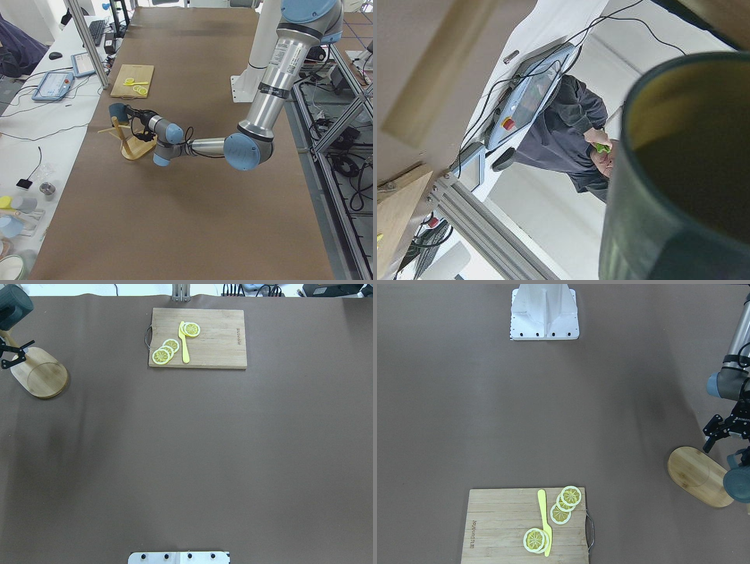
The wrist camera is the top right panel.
From where the camera stands, is the point at <486, 216> or the rack peg near <465, 30> closer? Answer: The rack peg near <465, 30>.
Farther one, the point at <496, 79> or the point at <448, 90>? Answer: The point at <496, 79>.
Which is nearer to the camera, would you say: the point at <497, 159> or the point at <735, 64>? Answer: The point at <735, 64>.
What depth does the camera see the point at <419, 74> at, in cm? Answer: 8.6 centimetres.
distance from camera to the point at <749, 60>, in cm? Answer: 12.4 centimetres.
Could you tell me how far apart the rack peg near <465, 30> and the point at <749, 60> really are, in cm? Answer: 8.2 centimetres.
